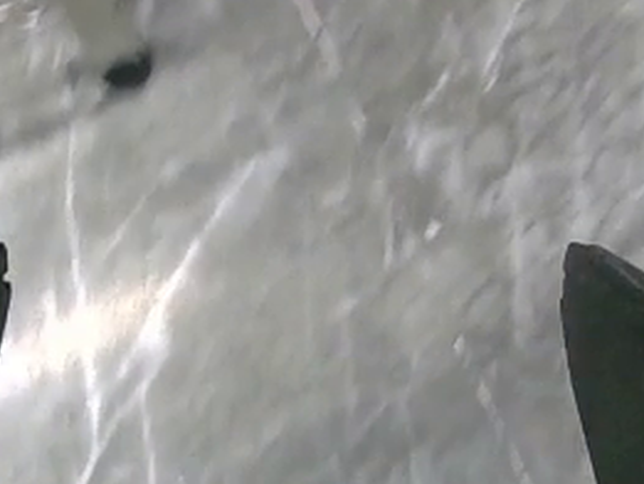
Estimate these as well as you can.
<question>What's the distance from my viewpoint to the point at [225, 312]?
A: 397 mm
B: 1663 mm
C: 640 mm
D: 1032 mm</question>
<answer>A: 397 mm</answer>
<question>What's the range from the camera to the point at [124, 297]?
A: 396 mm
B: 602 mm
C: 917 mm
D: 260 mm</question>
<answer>A: 396 mm</answer>
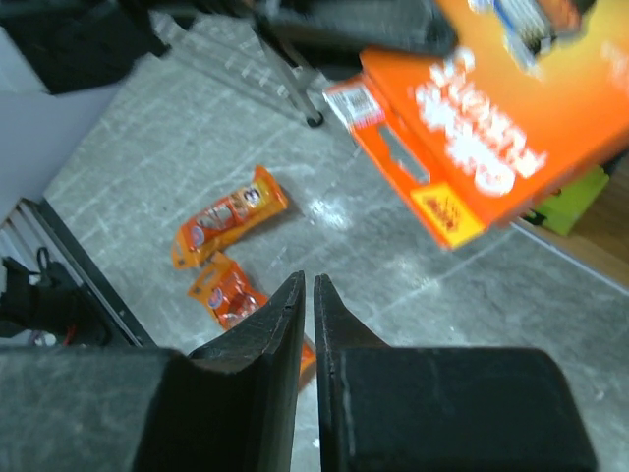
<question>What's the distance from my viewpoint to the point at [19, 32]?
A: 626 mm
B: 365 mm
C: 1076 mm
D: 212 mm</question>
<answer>D: 212 mm</answer>
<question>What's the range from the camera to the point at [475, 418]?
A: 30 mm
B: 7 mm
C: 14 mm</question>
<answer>A: 30 mm</answer>
